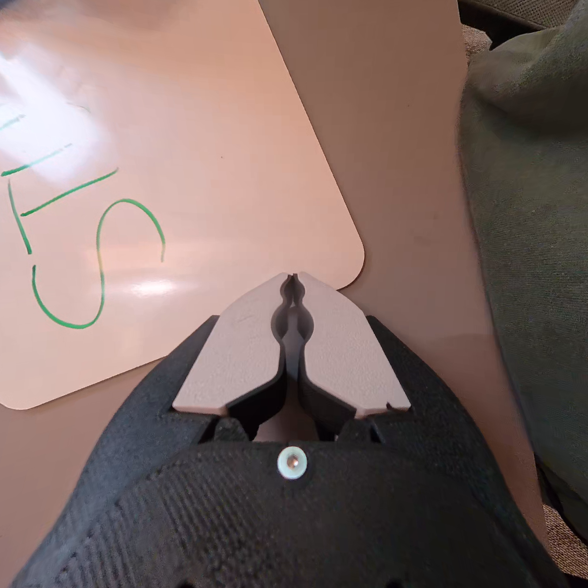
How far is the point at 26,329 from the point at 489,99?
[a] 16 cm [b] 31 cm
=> b
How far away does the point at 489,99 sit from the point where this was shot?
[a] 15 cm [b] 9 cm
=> a
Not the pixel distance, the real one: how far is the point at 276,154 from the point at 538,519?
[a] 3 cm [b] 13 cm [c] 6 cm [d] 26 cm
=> d
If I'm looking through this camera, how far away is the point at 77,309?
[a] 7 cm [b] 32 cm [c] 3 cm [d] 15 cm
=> d
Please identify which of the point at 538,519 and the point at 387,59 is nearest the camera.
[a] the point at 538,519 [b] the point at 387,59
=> a
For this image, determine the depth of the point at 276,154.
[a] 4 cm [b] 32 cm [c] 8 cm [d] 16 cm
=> d
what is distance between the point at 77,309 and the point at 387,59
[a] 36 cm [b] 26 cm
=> b
